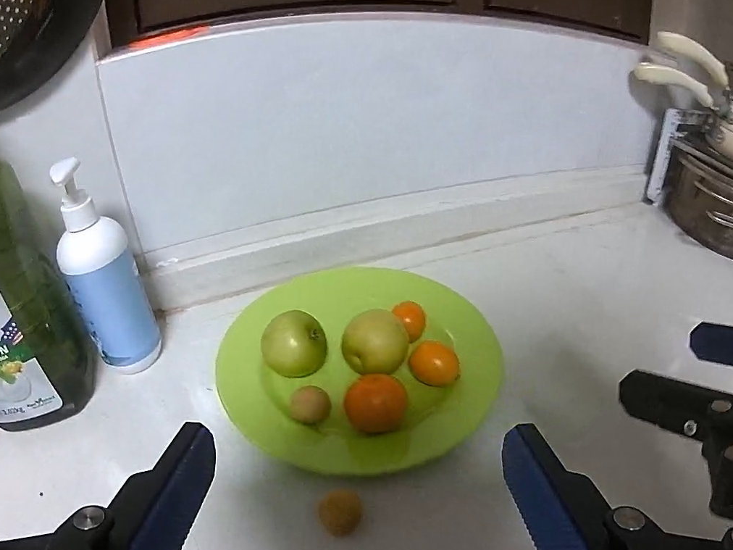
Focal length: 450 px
[request] Answer with the object that is smaller in real life, the green plate at (x=442, y=415) or the orange at (x=377, y=399).
[reply] The orange.
[request] Hey, the place where the orange at (x=377, y=399) is: how would the green plate at (x=442, y=415) have to move to get there, in the camera's left/right, up/down and forward/back? (in inches)
[reply] Left by 1.8 inches, up by 0.6 inches and back by 0.7 inches.
